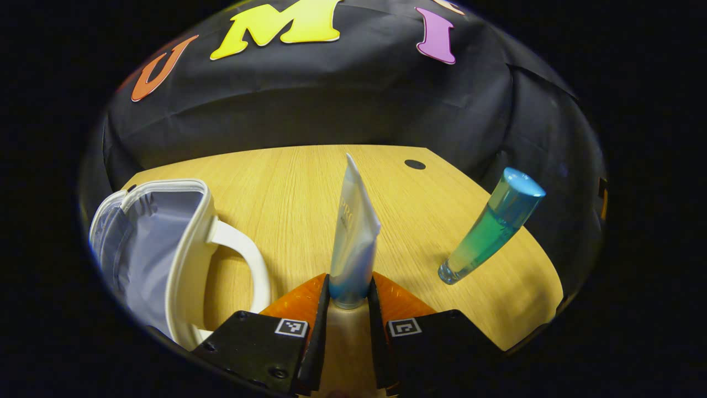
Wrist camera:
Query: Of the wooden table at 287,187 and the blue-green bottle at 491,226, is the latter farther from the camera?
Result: no
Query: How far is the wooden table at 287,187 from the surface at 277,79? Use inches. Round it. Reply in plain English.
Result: Between the wooden table at 287,187 and the surface at 277,79, the distance is 12 in.
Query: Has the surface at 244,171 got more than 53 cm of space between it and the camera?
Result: no
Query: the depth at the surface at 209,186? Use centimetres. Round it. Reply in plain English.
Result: In this image, the depth of the surface at 209,186 is roughly 25 cm.
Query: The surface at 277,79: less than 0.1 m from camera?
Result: no
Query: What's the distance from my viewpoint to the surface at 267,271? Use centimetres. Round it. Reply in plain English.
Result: The estimated depth of the surface at 267,271 from the camera is 12 cm.
